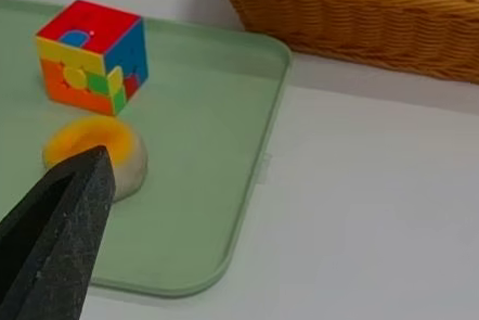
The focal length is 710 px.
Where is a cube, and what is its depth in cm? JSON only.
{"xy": [90, 43], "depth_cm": 47.7}
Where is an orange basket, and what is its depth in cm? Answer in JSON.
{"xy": [423, 2], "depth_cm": 49.6}
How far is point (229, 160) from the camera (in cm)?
48.8
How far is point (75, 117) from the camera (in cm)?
50.7
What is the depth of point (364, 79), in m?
0.569
